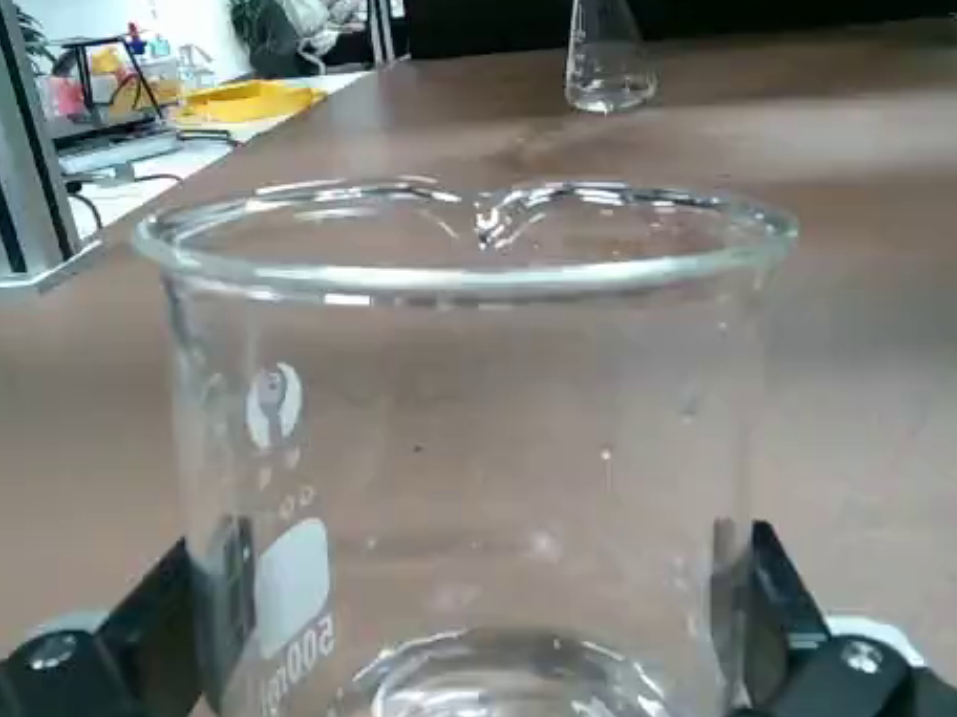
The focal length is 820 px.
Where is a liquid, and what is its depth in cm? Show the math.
Position in the image: (479, 694)
Edges: (343, 694), (662, 694)
Size in the image = 662 - 343 = 319 px
True size ≈ 5.1 cm
Depth = focal length · true size / size in the image = 820 · 5.1 / 319 = 13.1 cm
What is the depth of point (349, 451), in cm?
12.4
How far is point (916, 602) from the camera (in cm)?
20.2
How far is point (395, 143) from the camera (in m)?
0.825
